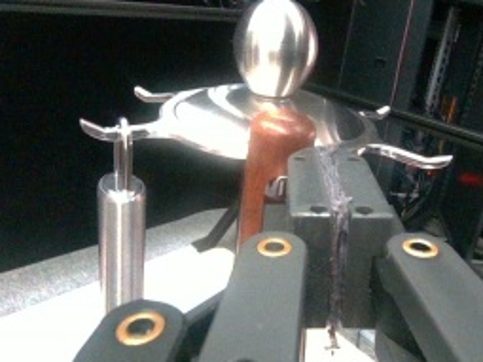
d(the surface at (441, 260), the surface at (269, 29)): 0.11 meters
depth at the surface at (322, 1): 1.41 meters
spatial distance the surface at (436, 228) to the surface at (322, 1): 1.34 meters
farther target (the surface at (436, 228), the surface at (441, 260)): the surface at (436, 228)
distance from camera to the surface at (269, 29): 0.14 meters
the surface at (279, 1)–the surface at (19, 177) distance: 1.38 meters
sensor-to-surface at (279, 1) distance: 0.15 meters
